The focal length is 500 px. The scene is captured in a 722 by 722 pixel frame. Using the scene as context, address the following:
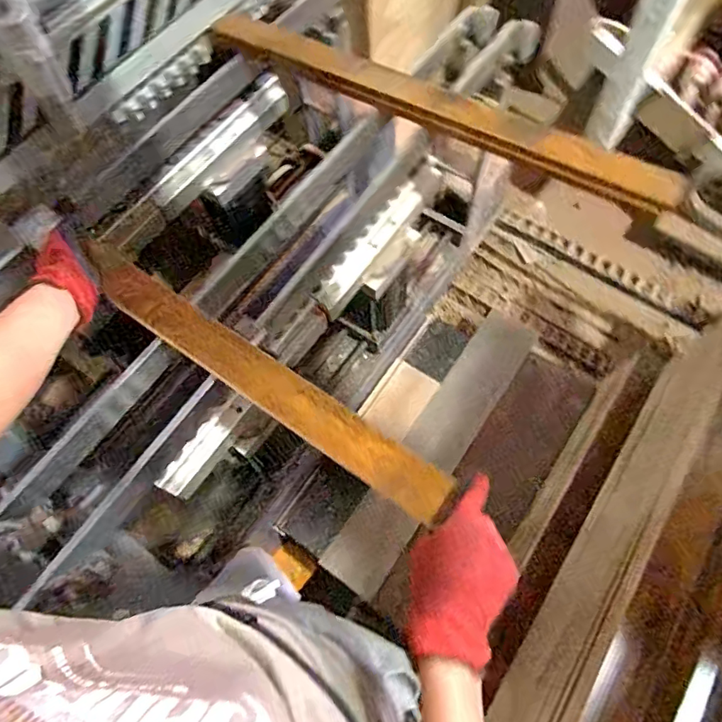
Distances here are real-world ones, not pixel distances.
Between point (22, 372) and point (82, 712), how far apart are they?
31.7 cm

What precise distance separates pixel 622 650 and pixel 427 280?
82.4 cm

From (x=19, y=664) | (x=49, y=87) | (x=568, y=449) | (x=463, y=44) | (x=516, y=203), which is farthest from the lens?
(x=516, y=203)

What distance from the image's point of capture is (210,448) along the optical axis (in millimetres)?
708

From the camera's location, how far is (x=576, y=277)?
5.051 feet

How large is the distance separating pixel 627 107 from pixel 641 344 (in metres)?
0.617

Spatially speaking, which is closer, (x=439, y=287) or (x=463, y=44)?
(x=463, y=44)

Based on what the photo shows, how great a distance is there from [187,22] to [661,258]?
154.1cm

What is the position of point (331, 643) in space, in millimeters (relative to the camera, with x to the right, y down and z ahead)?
(-30, 282, 497)

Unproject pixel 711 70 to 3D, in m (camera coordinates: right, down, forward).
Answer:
(1.045, -0.865, 1.479)

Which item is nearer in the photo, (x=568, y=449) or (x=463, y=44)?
(x=463, y=44)

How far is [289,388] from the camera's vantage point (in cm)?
55.1

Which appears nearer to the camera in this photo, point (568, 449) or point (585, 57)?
point (568, 449)

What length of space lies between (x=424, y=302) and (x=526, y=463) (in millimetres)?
435

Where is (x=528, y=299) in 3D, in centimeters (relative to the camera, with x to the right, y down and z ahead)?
(51.1, -18.7, 151.3)

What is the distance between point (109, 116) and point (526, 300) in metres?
1.185

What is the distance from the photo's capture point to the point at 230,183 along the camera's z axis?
0.963 metres

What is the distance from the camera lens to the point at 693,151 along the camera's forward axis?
1.465 meters

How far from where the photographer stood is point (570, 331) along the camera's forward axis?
145.3cm

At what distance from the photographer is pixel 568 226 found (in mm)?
1740

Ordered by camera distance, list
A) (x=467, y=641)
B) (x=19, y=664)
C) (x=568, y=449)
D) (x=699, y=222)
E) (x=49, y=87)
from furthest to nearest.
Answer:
(x=699, y=222), (x=568, y=449), (x=49, y=87), (x=467, y=641), (x=19, y=664)

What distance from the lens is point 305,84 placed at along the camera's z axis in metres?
1.093

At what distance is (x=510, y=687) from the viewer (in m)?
0.753
